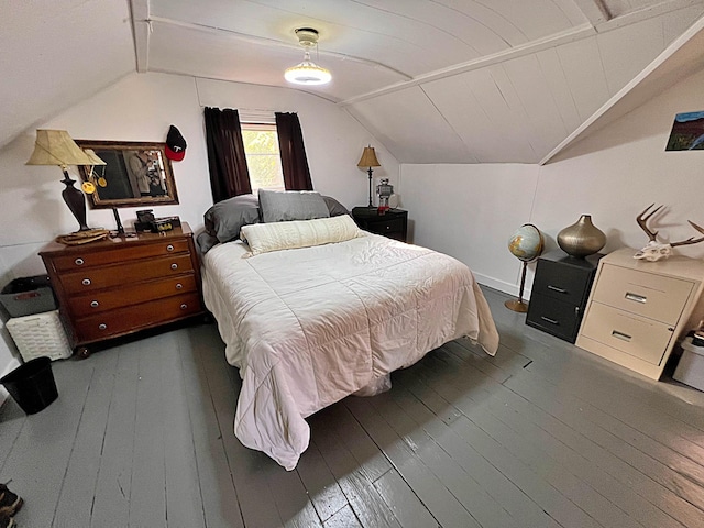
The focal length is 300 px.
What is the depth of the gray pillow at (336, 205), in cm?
292.6
